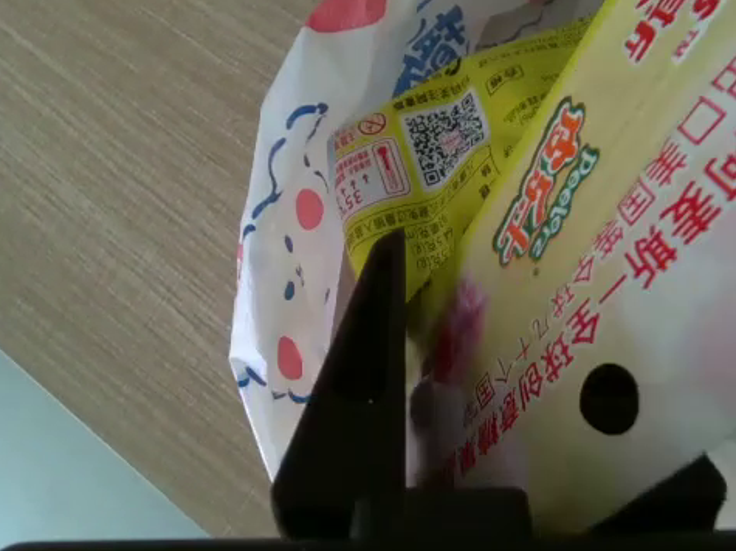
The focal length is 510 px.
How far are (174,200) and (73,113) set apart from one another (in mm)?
67

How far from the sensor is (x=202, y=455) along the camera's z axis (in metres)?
0.222

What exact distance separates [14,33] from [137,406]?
0.186 meters

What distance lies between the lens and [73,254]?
0.241 metres

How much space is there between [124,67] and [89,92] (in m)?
0.021

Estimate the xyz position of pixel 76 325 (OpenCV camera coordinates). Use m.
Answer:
(-0.131, 0.023, 0.239)

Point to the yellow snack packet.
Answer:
(650, 262)

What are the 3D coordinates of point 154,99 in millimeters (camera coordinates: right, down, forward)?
(-95, -78, 233)

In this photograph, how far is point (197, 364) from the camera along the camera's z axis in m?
0.223

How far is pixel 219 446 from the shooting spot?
0.721ft

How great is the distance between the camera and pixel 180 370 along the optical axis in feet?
0.739

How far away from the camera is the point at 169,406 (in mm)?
226

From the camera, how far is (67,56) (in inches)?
9.64

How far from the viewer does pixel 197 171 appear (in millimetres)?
226

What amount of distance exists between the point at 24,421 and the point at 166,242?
131mm
